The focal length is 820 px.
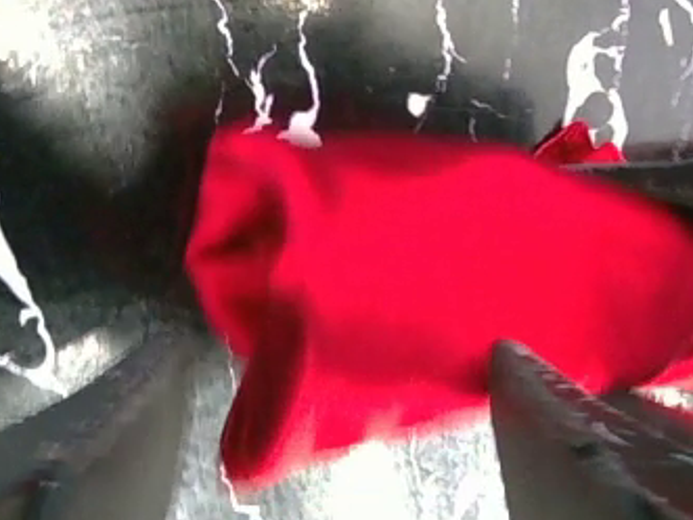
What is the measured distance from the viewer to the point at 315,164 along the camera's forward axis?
0.464 ft

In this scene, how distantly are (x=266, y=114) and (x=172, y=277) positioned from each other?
38 millimetres

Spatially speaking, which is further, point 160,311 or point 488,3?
point 488,3

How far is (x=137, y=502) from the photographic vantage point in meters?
0.107

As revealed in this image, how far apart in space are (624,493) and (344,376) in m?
0.066

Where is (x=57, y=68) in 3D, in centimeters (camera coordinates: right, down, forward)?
(-5.0, -3.3, 14.0)

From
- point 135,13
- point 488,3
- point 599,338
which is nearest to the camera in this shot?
point 135,13

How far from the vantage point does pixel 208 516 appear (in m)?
0.187

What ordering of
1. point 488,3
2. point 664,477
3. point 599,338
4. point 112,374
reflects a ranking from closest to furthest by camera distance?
1. point 664,477
2. point 112,374
3. point 599,338
4. point 488,3

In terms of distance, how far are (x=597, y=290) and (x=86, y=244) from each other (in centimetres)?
10.1

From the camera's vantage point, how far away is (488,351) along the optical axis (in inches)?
6.09

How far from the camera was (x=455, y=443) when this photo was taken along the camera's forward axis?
22.9 centimetres

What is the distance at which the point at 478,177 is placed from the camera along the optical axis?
15.4 centimetres

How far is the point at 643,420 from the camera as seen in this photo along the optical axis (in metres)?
0.166

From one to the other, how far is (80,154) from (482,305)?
7.8 centimetres

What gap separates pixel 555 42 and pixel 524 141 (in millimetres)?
26

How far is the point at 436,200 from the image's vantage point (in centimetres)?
14.8

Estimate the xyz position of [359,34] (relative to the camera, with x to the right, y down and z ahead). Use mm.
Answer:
(3, -48, 172)

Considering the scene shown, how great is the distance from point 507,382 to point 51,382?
0.086 meters

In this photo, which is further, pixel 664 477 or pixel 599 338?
pixel 599 338

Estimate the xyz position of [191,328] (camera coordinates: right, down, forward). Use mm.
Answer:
(-32, 14, 170)

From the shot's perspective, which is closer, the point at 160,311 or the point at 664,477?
the point at 664,477

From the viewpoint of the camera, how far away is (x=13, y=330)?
0.149m
